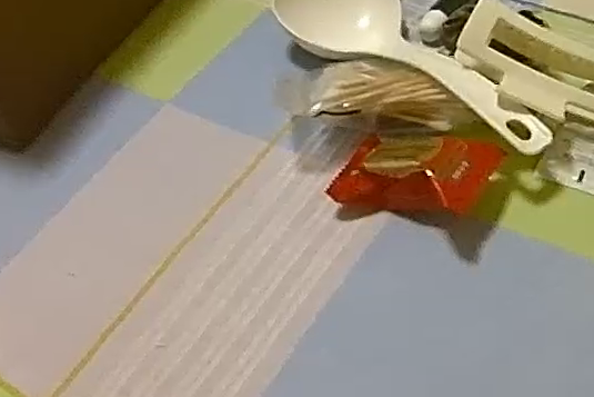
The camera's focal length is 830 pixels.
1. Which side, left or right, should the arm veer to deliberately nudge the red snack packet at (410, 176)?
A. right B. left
A. right
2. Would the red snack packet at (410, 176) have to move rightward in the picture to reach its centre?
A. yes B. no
B. no
